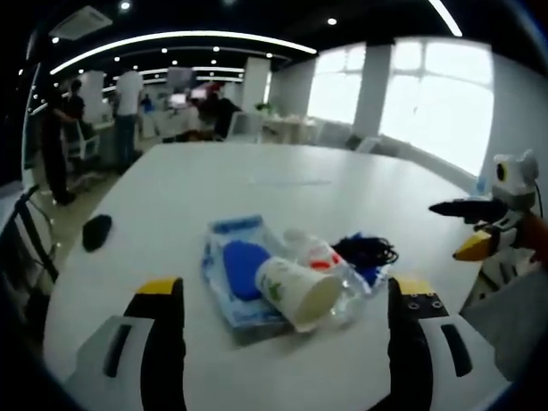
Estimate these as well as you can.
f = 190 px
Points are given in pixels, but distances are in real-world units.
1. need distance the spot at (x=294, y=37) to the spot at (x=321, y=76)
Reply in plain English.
The vector from the spot at (x=294, y=37) to the spot at (x=321, y=76) has a length of 1.2 metres.
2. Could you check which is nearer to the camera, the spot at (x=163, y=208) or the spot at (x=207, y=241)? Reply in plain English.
Of the spot at (x=163, y=208) and the spot at (x=207, y=241), the shallower in depth is the spot at (x=207, y=241).
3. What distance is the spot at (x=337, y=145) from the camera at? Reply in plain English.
The range from the camera to the spot at (x=337, y=145) is 2.5 metres.
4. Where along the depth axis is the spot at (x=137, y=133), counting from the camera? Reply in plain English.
From where the picture was taken, the spot at (x=137, y=133) is about 2.6 metres away.
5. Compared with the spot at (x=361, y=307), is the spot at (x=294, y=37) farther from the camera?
Yes
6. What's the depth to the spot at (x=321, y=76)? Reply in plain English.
The depth of the spot at (x=321, y=76) is 3.5 metres.
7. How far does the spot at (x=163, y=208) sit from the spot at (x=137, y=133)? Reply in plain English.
The estimated distance from the spot at (x=163, y=208) to the spot at (x=137, y=133) is 3.4 metres.
